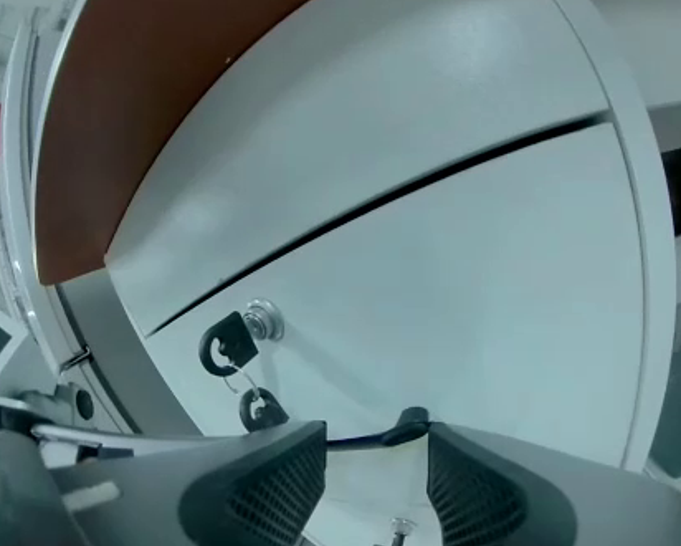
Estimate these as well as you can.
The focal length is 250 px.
distance from camera to the spot at (473, 136): 0.063 m
the spot at (374, 477) vs the spot at (425, 176) nearer camera: The spot at (425, 176)
distance from camera to the spot at (461, 364): 0.083 m
distance the spot at (425, 176) to the spot at (374, 477): 0.163 m
